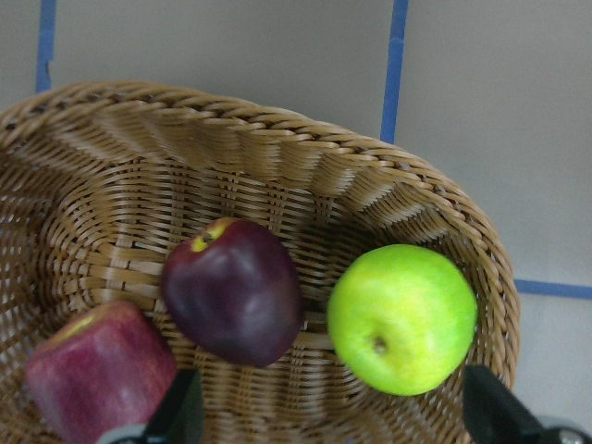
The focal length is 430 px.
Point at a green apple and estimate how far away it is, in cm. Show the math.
Position in the image: (379, 338)
Edge pixels: (350, 265), (454, 369)
Span in pixels = √((454 - 350)² + (369 - 265)²) = 147 px
Actual span ≈ 7.9 cm
Depth = focal length · actual span / span in pixels = 430 · 7.9 / 147 = 23.1 cm
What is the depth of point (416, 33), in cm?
30.1
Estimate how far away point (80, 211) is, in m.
0.287
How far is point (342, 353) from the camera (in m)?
0.246
